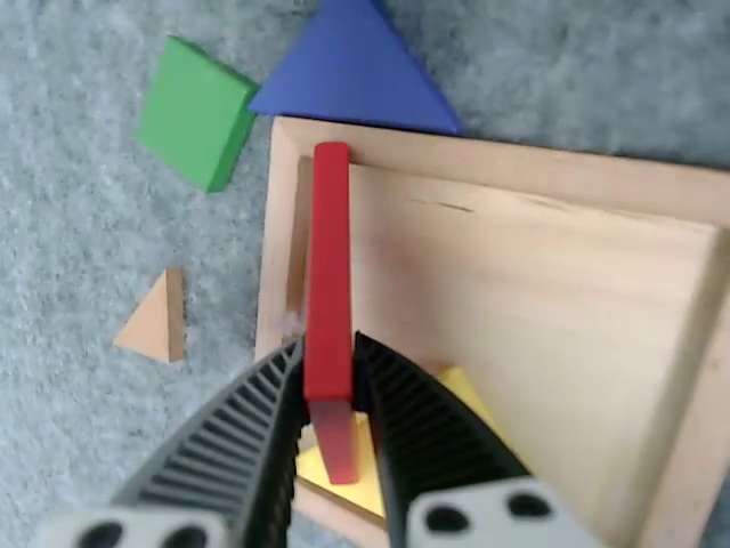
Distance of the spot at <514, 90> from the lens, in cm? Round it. The camera is 13 cm from the spot at <514, 90>.
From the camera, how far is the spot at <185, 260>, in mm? Somewhere near 198 mm.
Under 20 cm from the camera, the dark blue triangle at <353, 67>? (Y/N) Y
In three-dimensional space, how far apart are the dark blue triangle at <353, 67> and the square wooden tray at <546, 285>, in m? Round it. They're about 0.08 m apart.
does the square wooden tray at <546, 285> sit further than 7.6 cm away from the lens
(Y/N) Y
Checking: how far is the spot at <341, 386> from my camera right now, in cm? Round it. 10 cm from the camera.
